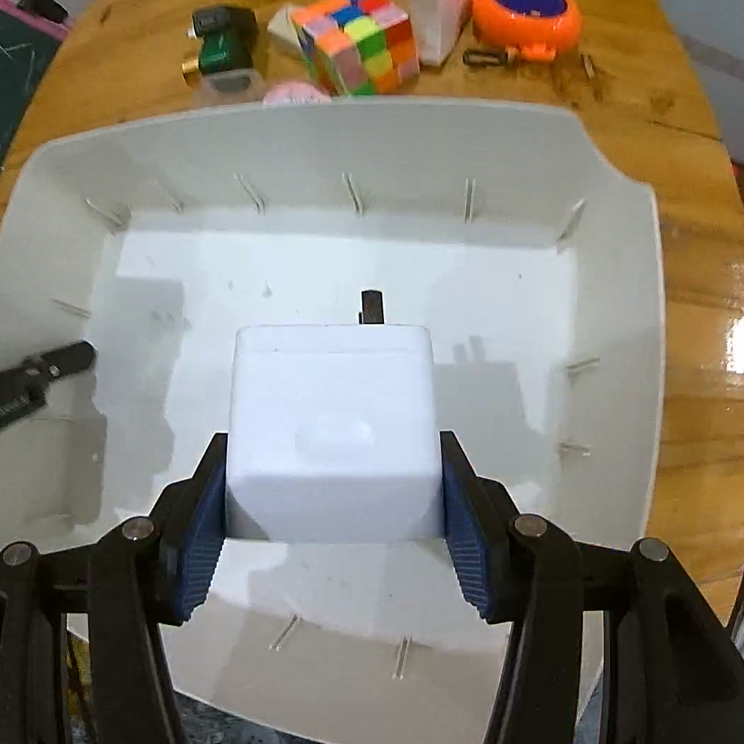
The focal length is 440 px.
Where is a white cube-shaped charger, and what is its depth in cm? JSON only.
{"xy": [329, 432], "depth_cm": 9.2}
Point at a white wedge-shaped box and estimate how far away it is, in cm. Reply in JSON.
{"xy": [437, 20], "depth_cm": 21.0}
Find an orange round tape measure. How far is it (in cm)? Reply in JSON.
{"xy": [527, 12], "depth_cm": 20.3}
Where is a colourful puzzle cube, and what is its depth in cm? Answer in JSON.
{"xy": [357, 41], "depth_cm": 20.1}
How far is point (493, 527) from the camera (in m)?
0.072
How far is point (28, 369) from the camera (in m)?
0.186
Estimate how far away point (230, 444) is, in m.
0.095
